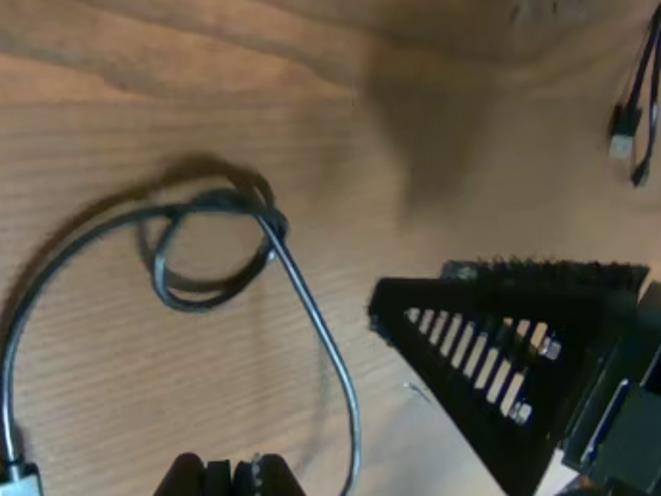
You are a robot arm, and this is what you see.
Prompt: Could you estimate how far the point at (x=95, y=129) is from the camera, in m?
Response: Close to 0.176 meters.

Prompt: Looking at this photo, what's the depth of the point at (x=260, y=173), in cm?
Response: The point at (x=260, y=173) sits about 23.3 centimeters away.

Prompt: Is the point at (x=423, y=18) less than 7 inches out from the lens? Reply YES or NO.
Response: NO

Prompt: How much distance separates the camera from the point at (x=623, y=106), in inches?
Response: Somewhere near 18.2 inches.

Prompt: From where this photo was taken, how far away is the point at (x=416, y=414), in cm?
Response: I'd estimate 40.8 centimeters.

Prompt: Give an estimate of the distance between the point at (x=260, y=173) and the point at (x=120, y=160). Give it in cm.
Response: Around 6.0 centimeters, point to point.

